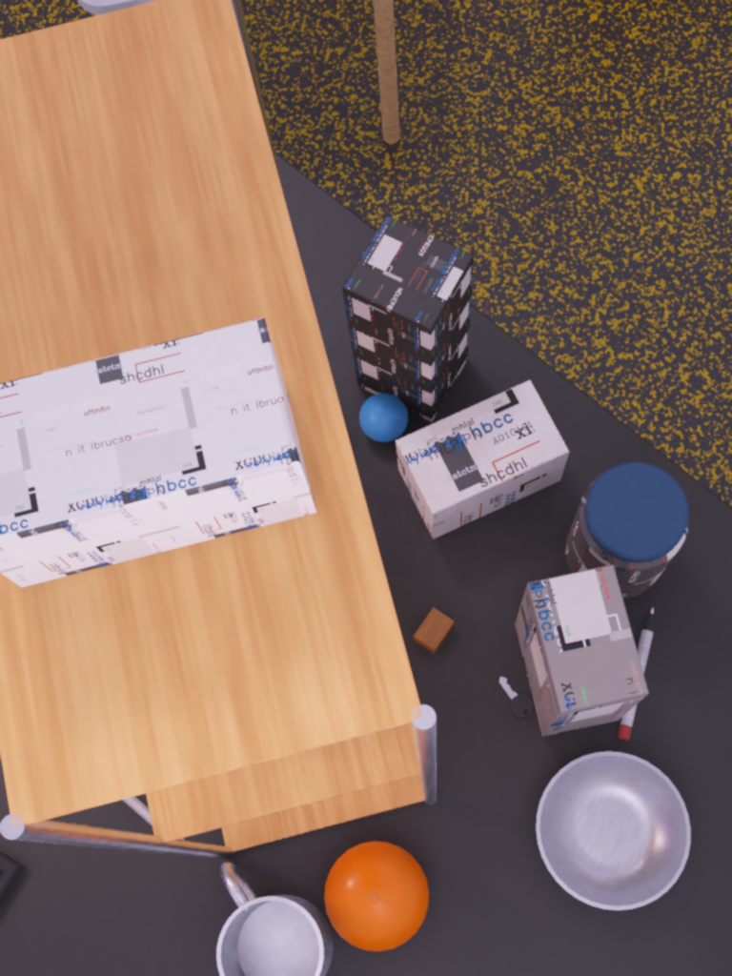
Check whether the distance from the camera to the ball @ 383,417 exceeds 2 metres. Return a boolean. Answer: false
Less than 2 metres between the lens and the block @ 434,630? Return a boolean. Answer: true
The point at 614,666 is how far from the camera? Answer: approx. 0.877 metres
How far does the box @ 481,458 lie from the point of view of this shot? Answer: approx. 1.011 metres
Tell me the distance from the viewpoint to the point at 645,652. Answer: approx. 1.025 metres
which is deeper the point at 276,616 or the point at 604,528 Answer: the point at 604,528
